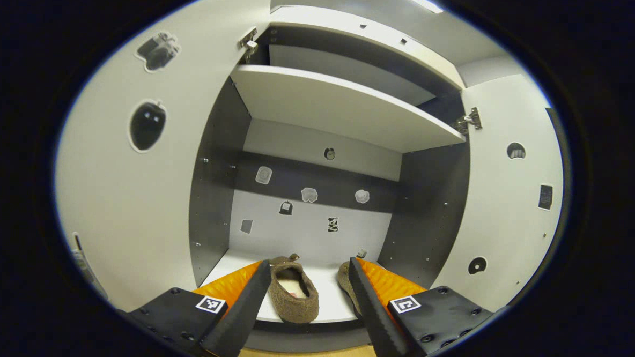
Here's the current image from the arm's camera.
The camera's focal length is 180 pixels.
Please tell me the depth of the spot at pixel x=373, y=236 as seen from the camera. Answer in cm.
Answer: 55.0 centimetres.
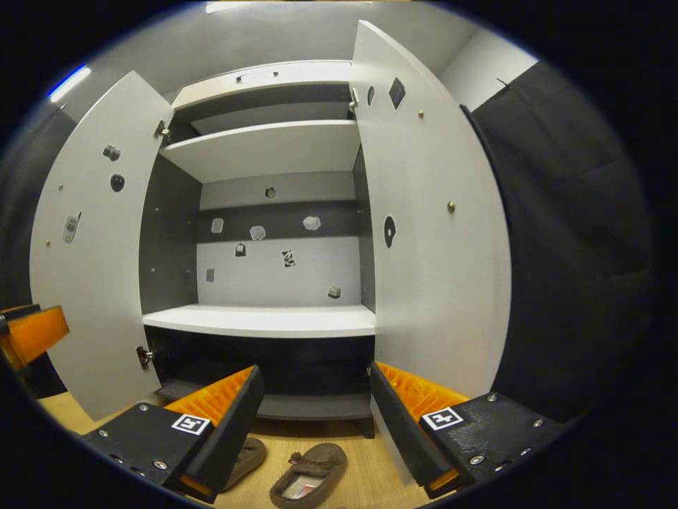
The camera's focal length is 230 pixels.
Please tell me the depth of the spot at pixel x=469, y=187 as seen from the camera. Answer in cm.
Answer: 12.3 centimetres.
